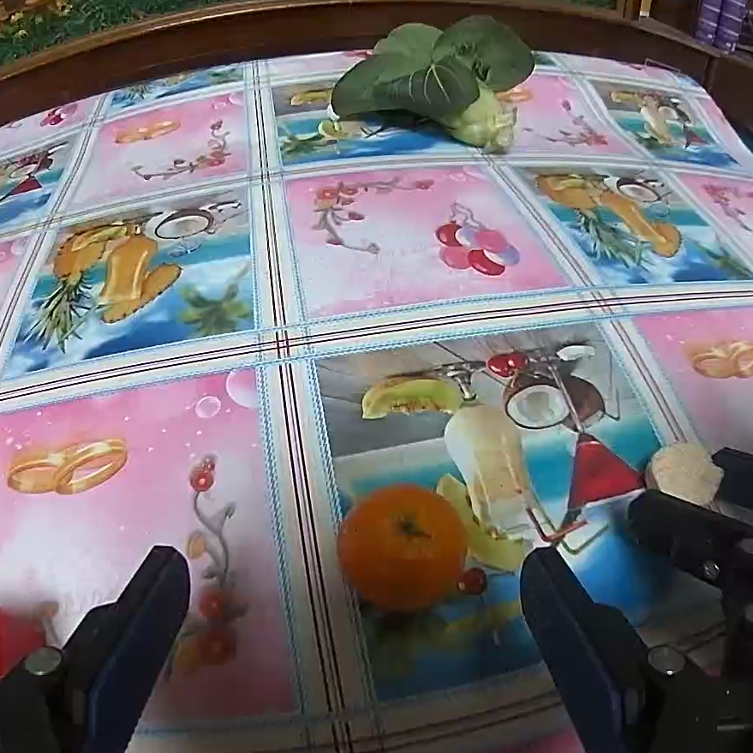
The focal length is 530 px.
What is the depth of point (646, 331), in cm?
21.2
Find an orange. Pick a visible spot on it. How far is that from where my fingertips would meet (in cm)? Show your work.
Where the fingertips would meet: at (354, 549), depth ≈ 13.1 cm
Orange: at (403, 546), depth ≈ 12.8 cm
Ahead = object depth − fingertip depth = 12.8 − 13.1 = -0.3 cm
Right of the fingertips ≈ 1.2 cm
Down from the fingertips ≈ -0.1 cm
Straight-line distance = √(ahead² + right² + down²) = √((-0.3)² + 1.2² + (-0.1)²) = 1.2 cm
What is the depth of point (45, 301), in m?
0.23
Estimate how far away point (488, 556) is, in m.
0.15
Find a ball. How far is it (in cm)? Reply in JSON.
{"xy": [684, 469], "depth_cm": 15.3}
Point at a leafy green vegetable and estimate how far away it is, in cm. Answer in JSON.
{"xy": [437, 74], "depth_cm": 28.9}
